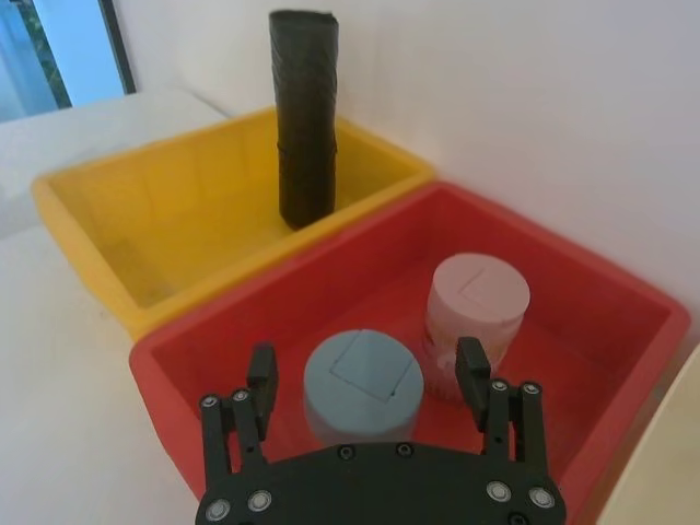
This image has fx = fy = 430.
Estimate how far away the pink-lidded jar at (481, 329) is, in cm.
21.5
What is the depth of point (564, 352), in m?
0.281
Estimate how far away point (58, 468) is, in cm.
22.7
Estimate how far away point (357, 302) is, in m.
0.308
